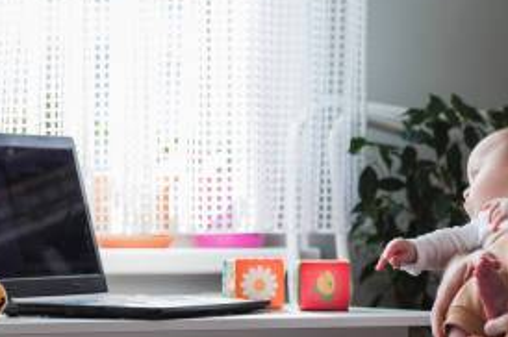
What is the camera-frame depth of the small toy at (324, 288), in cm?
257.2
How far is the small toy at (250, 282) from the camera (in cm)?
262.1
